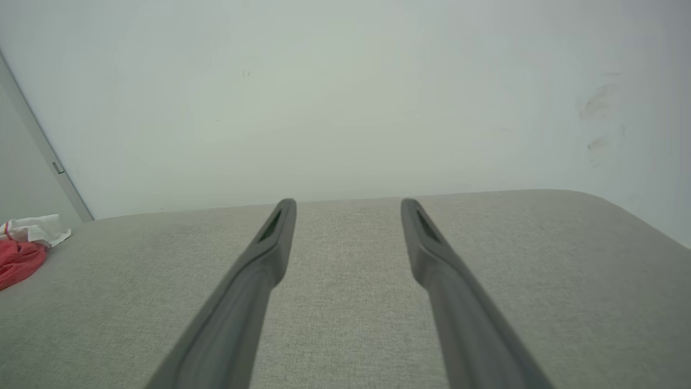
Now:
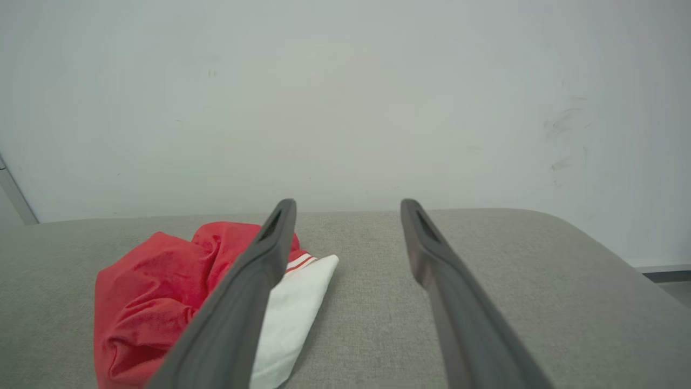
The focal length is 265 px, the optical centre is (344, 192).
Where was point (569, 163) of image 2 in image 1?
[606, 142]
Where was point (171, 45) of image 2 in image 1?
[208, 48]
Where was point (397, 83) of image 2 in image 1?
[424, 70]
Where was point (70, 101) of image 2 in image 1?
[119, 106]
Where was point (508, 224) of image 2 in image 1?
[544, 203]
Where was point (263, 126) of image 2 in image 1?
[295, 120]
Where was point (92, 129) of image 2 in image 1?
[140, 132]
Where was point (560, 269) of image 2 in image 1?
[598, 243]
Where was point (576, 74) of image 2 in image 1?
[610, 49]
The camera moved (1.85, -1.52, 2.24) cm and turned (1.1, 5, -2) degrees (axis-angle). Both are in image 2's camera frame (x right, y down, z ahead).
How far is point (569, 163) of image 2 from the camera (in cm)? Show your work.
In image 1: (606, 142)
Lens distortion: too large to triangulate
Depth ≈ 57.3 cm
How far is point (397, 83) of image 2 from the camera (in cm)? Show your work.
In image 1: (424, 70)
Lens distortion: small
Corrected for the turn = (424, 70) rotated by (-1.1, -5, 2) degrees = (403, 81)
Disparity in x = 403 - 397 = 6 px, too small to triangulate
Depth ≈ 53.5 cm
